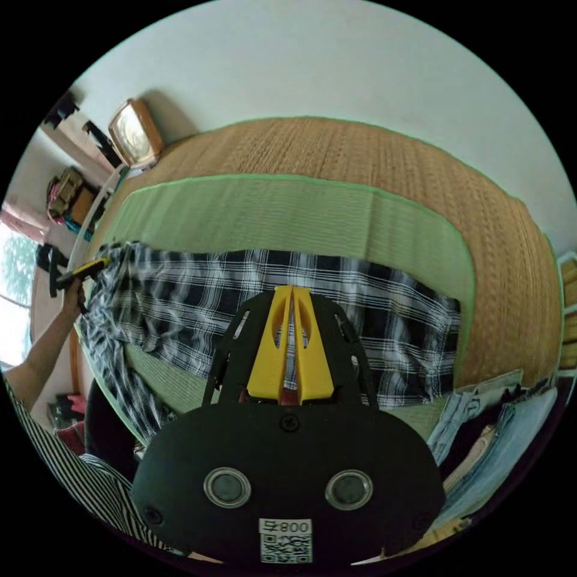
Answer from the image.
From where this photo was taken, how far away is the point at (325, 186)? Approx. 0.269 metres.
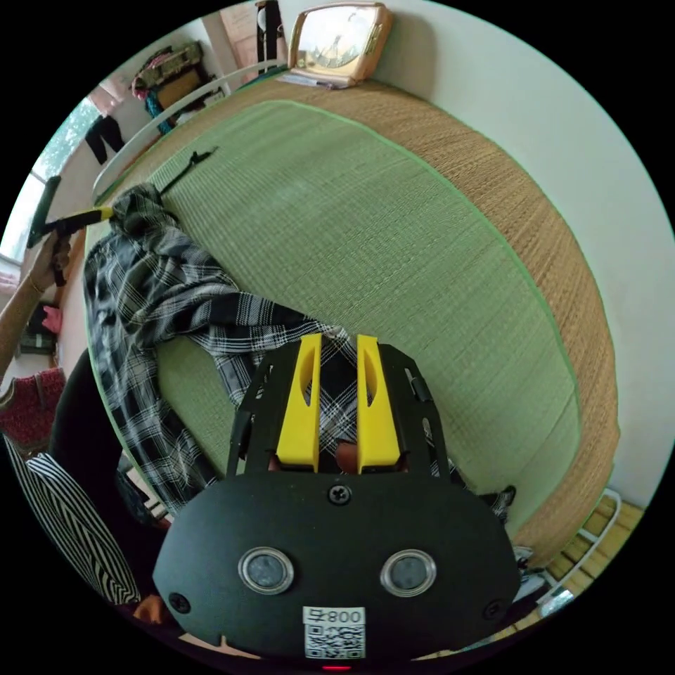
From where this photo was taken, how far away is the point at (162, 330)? Approx. 0.193 metres.
